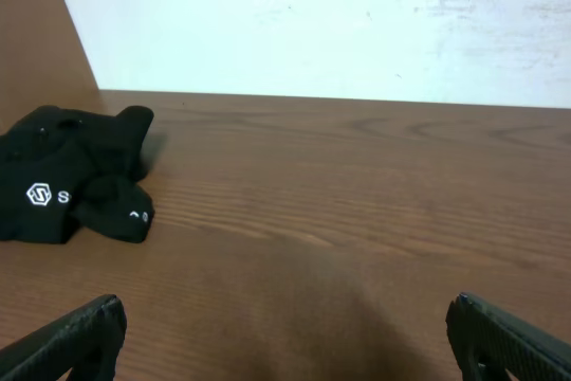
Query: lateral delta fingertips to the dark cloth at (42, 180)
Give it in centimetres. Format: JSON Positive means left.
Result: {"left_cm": 24.7}
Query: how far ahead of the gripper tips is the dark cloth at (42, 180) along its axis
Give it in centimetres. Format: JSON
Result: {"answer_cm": 24.1}
